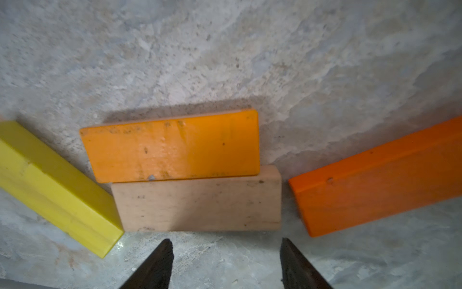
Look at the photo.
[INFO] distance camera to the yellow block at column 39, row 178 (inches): 3.5
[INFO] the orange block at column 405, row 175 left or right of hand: right
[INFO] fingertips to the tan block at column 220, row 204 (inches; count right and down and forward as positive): (-0.1, -1.1, +0.1)
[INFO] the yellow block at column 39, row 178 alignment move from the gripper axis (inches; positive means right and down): (-4.1, -1.4)
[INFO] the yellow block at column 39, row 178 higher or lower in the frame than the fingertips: higher
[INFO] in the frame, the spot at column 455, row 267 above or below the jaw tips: below
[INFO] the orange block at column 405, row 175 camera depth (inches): 2.9
